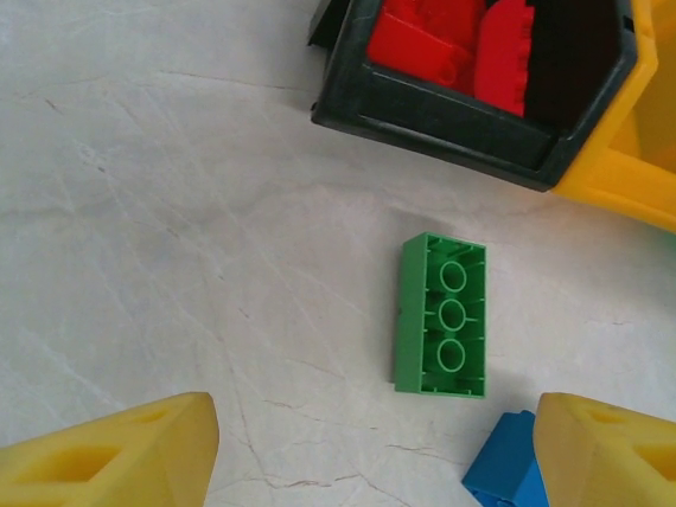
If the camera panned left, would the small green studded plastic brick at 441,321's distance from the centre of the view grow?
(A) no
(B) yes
(B)

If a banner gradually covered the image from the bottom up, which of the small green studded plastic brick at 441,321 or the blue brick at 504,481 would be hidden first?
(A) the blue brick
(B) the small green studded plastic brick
(A)

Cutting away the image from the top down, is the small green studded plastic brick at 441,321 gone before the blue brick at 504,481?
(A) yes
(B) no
(A)

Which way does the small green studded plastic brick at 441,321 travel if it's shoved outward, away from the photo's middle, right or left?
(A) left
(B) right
(B)

